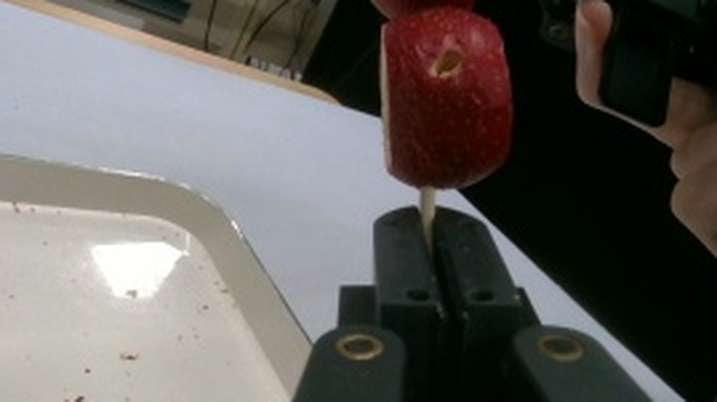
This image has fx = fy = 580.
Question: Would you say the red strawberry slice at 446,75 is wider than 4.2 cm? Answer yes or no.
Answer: no

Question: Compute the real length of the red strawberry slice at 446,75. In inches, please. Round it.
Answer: approx. 1 in

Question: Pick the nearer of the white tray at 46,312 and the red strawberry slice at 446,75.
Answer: the red strawberry slice

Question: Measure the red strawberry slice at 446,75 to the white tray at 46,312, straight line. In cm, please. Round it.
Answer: approx. 16 cm

